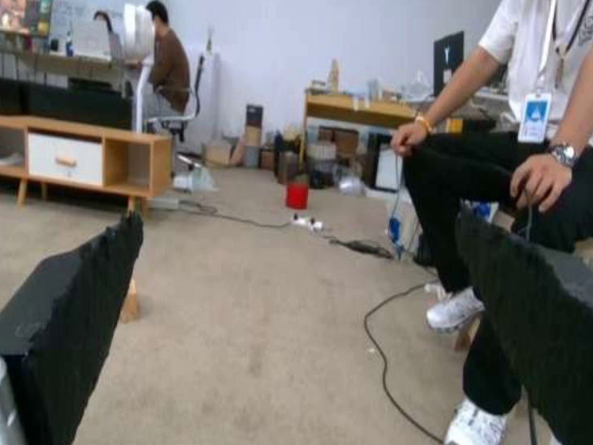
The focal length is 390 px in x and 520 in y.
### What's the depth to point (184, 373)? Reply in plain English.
Its depth is about 1.08 meters.

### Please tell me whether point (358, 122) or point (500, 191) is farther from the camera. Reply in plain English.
Point (358, 122).

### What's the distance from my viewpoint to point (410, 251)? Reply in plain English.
Estimated at 2.34 meters.

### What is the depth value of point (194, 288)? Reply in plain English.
1.57 meters or so.

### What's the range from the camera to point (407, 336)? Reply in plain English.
The camera is 1.48 meters from point (407, 336).

